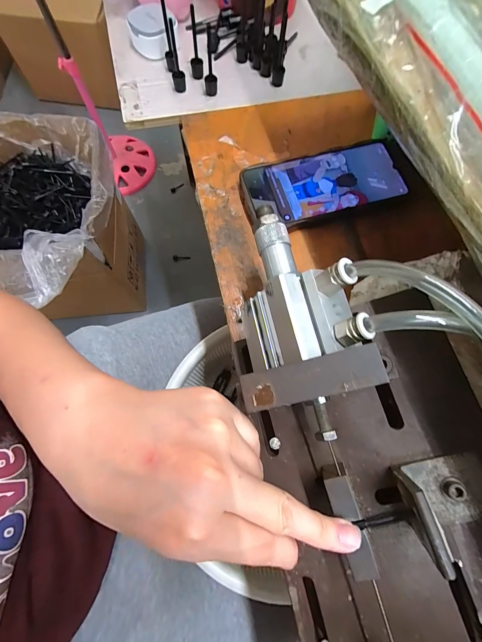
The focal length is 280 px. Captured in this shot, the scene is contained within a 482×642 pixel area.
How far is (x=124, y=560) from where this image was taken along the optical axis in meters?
0.312

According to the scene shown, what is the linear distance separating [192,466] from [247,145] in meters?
0.324

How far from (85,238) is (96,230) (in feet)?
0.092

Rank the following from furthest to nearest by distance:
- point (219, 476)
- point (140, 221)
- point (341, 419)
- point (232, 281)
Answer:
point (140, 221) > point (232, 281) > point (341, 419) > point (219, 476)

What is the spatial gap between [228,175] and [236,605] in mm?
503

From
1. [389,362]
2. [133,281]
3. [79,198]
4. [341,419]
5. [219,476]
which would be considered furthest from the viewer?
[133,281]

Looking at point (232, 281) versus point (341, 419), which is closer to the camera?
point (341, 419)

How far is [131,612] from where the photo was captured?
0.292 meters

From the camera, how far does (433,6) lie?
155 mm

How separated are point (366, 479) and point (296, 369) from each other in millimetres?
103

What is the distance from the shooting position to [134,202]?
3.714ft

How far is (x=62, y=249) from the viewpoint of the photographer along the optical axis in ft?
1.826

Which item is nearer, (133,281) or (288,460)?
(288,460)

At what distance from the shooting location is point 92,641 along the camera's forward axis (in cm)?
27.2

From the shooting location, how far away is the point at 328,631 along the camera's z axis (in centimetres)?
17.3

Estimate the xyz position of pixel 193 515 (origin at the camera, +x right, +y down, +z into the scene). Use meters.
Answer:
(-0.018, 0.075, 0.109)

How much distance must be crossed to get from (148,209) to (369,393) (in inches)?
44.87

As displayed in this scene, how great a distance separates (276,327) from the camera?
166 millimetres

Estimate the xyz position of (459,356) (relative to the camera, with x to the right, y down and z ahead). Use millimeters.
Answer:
(153, 25, 198)

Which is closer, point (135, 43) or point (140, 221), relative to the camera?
point (135, 43)

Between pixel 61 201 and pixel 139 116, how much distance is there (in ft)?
1.649

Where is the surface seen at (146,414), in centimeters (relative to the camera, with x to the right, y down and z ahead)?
(-4.6, 4.5, 13.8)

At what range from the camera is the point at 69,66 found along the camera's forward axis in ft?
2.680
